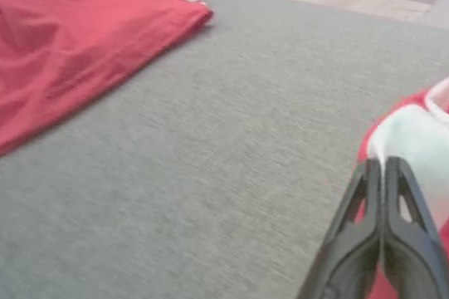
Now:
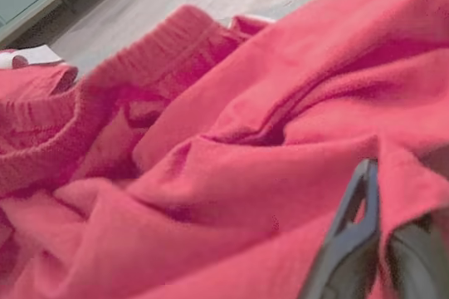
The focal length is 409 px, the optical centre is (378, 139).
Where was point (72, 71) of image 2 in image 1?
[209, 14]
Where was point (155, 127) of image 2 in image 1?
hidden
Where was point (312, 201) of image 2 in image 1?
out of view
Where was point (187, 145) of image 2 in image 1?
out of view
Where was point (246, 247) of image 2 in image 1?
out of view
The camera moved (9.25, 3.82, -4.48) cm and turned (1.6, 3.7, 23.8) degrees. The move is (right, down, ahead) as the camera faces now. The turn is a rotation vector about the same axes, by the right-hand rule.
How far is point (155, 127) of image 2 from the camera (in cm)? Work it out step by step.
Match in image 1: hidden, so can't triangulate
Depth: about 17.0 cm
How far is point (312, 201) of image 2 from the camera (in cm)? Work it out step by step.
Match in image 1: out of view, so can't triangulate
Depth: about 12.4 cm
